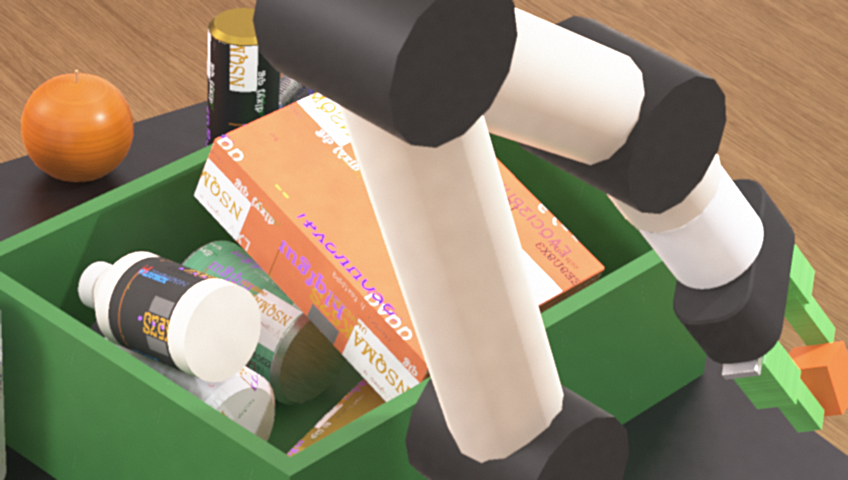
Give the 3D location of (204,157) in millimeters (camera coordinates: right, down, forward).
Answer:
(-148, -56, 1861)

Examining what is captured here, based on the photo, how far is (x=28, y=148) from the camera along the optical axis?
2.029 metres

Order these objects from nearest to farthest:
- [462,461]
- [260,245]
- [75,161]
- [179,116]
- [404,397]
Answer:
1. [462,461]
2. [404,397]
3. [260,245]
4. [75,161]
5. [179,116]

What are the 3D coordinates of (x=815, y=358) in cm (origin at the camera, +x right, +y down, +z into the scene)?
(24.0, 7.3, 169.2)

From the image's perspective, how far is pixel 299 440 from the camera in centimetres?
179.5

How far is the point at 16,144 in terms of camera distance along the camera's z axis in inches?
136.71

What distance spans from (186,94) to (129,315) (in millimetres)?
1933

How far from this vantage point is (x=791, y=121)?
3627 mm

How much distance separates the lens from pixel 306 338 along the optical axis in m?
1.794

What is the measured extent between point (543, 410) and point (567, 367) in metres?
0.326

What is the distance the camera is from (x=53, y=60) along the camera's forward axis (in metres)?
3.659

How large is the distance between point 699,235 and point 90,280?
0.412 metres

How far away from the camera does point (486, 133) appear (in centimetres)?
130.5

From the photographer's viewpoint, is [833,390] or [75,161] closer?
[833,390]

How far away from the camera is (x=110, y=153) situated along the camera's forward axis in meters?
2.022

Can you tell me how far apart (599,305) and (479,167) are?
466mm

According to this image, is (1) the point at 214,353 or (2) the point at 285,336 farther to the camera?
(2) the point at 285,336
